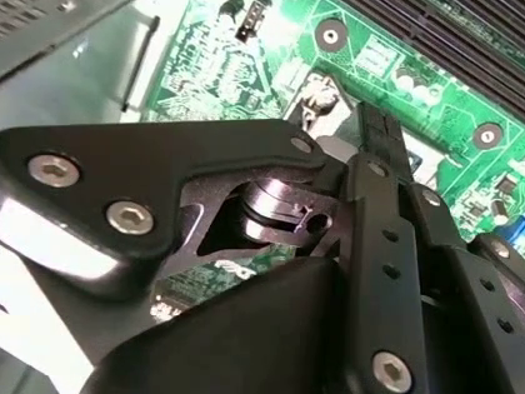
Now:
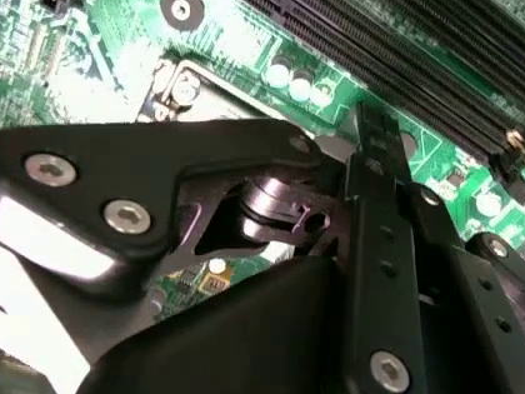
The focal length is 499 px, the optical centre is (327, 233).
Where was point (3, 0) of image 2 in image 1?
[196, 34]
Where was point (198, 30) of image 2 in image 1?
[341, 51]
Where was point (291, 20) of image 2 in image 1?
[418, 42]
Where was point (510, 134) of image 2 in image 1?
out of view
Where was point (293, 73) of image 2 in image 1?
[413, 81]
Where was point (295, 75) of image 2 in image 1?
[415, 83]
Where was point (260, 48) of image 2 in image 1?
[387, 62]
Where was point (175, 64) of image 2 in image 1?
[322, 77]
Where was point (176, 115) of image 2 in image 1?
[317, 116]
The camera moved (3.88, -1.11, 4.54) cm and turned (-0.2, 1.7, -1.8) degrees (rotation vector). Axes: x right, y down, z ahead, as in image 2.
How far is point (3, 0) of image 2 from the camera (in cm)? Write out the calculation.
In image 1: (196, 34)
Lens distortion: too large to triangulate
Depth by eye ≈ 13.6 cm
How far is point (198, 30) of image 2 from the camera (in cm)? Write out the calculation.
In image 1: (341, 51)
Lens distortion: small
With the camera's turn undone = (341, 51) rotated by (0.2, -1.7, 1.8) degrees = (332, 49)
Shift in x = 332 - 198 = 134 px
Pixels from centre = 332 - 327 = 5 px
Depth = (focal length · move right - pixels from centre · move ahead) / shift = (499 · 3.88 - 5 · 4.54) / 134 = (1936.12 - 22.7) / 134 = 1913.42 / 134 = 14.3 cm
